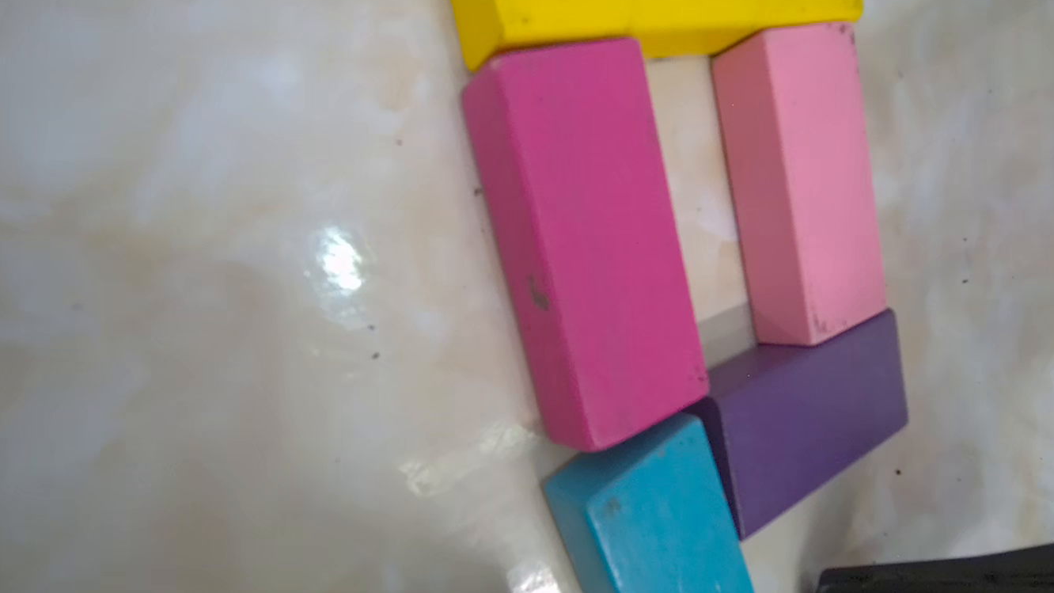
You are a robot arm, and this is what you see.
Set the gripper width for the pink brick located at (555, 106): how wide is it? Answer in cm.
Approx. 3.1cm
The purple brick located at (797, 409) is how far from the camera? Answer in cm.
Approx. 10.9cm
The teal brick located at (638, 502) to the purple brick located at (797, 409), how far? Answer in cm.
Approx. 4.2cm
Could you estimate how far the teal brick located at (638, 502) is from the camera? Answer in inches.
Approx. 3.6in
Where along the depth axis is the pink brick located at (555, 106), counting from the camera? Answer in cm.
Approx. 8.1cm
